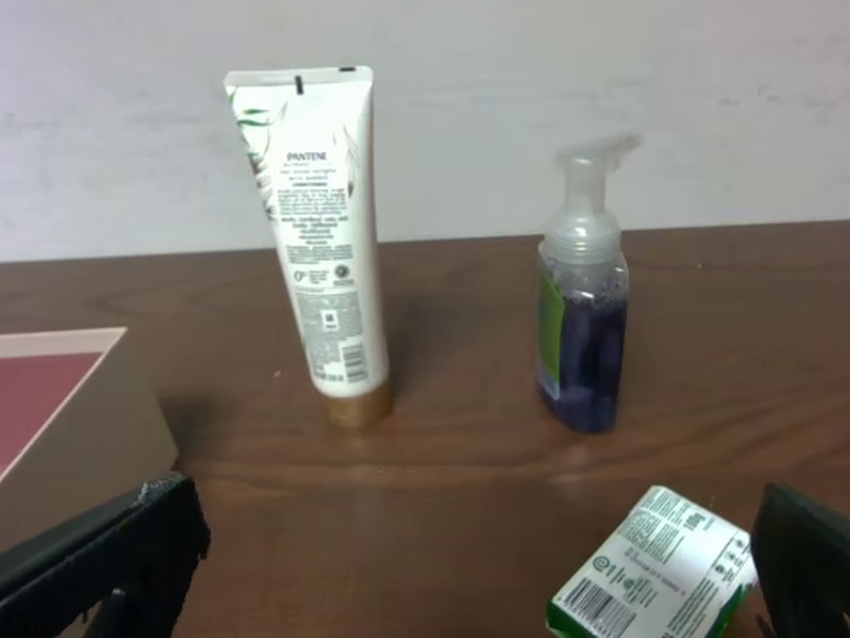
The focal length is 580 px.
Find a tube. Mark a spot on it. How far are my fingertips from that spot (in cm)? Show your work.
Where the fingertips would meet: at (468, 527), depth ≈ 9.5 cm
Tube: at (303, 108), depth ≈ 28.4 cm
Ahead = object depth - fingertip depth = 28.4 - 9.5 = 18.9 cm
Right of the fingertips ≈ -8.2 cm
Down from the fingertips ≈ -13.8 cm
Distance = √(ahead² + right² + down²) = √(18.9² + (-8.2)² + (-13.8)²) = 24.8 cm
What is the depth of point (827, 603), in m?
0.080
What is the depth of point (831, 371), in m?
0.396
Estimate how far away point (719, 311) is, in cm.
47.0
